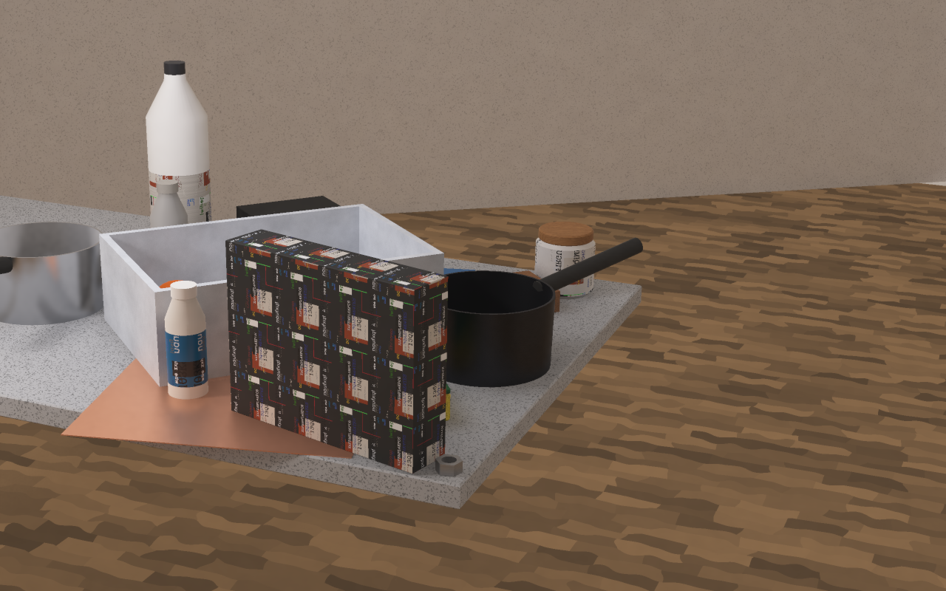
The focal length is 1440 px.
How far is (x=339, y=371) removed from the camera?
60.92 inches

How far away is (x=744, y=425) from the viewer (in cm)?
352.8

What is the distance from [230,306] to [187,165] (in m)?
0.51

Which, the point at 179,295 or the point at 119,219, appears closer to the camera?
the point at 179,295

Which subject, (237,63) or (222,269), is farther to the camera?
(237,63)

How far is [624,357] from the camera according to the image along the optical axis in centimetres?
394.2

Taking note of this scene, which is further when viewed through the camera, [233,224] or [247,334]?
[233,224]

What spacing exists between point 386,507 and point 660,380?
1004 millimetres

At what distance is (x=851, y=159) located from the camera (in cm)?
572.1

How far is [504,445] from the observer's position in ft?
5.33

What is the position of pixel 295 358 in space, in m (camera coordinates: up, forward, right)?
(-0.069, 1.582, -0.194)

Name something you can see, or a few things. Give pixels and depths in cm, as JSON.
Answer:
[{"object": "pot", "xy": [511, 335], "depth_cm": 173.7}, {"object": "jar", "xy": [564, 253], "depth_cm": 204.2}]

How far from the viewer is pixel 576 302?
205.9 cm

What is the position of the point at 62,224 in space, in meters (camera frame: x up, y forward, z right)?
(0.101, 2.047, -0.582)

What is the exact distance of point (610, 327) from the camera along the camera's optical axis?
2001 mm

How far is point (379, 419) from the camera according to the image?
5.022 ft

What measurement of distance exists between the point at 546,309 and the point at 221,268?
1.634 ft

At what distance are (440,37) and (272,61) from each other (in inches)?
23.68
